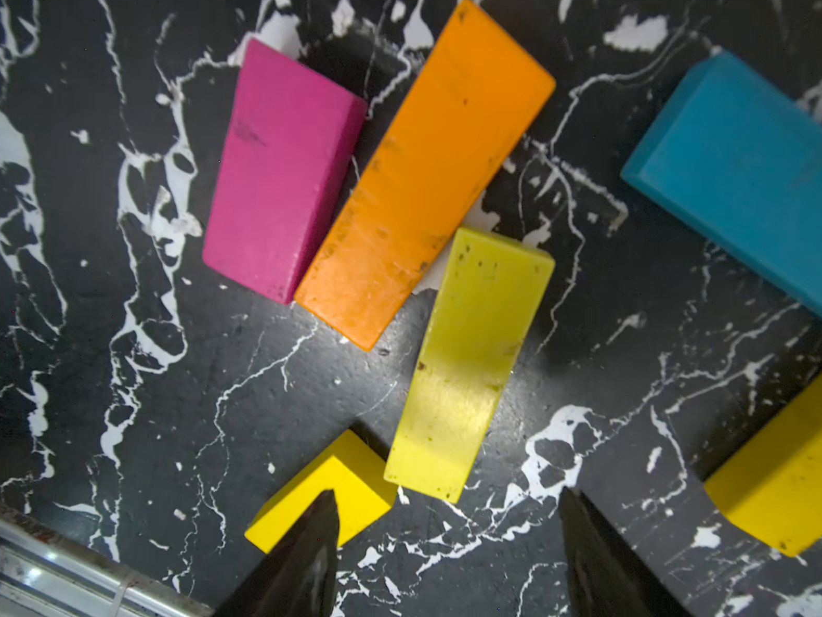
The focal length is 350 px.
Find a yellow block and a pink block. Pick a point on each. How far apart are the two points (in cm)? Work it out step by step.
Yellow block: at (496, 277), depth ≈ 9.5 cm
Pink block: at (295, 126), depth ≈ 9.1 cm
Offset across the image ≈ 6.4 cm
Depth offset = 9.5 - 9.1 = 0.4 cm
Distance = √(offset across the image² + depth offset²) = √(6.4² + 0.4²) = 6.4 cm
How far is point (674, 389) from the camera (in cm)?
12.0
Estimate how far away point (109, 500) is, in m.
0.16
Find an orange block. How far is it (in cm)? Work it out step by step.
Pixel: (482, 89)
Opposite edges: (319, 317), (511, 39)
Size in pixels = √((511 - 319)² + (317 - 39)²) = 338 px
True size ≈ 8.7 cm
Depth = focal length × true size / size in pixels = 350 × 8.7 / 338 = 9.0 cm
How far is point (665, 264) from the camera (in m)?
0.11
